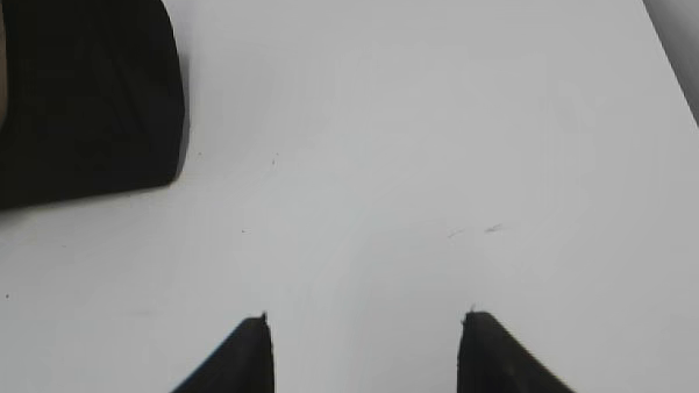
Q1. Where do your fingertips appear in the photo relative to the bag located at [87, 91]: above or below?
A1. below

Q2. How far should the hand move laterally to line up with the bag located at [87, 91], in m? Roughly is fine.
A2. left: 0.17 m

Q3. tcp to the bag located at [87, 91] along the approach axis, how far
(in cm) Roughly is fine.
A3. 26 cm

